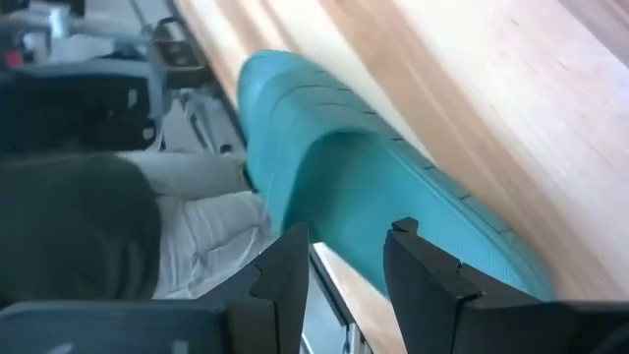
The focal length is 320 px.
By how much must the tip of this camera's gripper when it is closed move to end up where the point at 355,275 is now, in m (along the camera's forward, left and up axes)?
(0.155, -0.022, -0.060)

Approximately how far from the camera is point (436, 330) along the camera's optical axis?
0.221 feet

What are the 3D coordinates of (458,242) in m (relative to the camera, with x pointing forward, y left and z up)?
(0.161, -0.072, -0.031)

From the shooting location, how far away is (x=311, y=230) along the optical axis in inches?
8.67

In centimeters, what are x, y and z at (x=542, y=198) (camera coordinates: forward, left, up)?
(16.0, -11.4, -0.9)

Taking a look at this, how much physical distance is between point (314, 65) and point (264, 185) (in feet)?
0.32

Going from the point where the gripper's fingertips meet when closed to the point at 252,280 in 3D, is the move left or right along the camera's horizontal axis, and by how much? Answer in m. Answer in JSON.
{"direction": "left", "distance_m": 0.024}

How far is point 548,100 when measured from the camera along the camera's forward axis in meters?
0.15

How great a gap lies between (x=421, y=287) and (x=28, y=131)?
145.3 cm

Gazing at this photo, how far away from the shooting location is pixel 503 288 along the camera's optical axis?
63mm

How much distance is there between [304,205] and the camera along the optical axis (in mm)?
203

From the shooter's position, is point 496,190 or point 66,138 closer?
point 496,190

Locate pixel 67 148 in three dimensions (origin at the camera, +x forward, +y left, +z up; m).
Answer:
(1.189, 0.932, 0.120)

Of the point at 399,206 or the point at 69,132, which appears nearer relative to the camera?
the point at 399,206

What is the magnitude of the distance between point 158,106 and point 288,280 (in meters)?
1.56

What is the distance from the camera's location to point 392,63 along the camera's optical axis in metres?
0.20

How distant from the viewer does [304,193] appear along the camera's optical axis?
0.645 feet

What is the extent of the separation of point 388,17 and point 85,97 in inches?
55.06

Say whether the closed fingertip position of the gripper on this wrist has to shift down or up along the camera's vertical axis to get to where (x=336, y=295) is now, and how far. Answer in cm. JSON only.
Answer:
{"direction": "down", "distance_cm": 8.3}

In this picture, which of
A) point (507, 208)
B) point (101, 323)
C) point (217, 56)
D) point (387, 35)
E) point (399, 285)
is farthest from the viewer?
point (217, 56)

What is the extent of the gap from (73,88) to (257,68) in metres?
1.30

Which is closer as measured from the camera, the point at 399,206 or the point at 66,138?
the point at 399,206

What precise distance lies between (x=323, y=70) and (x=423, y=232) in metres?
0.14

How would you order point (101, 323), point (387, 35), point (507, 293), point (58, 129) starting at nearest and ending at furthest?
point (101, 323), point (507, 293), point (387, 35), point (58, 129)

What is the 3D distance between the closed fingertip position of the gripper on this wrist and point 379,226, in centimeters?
9.0

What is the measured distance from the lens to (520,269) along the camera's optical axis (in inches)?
5.76

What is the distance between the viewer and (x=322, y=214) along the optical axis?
215mm
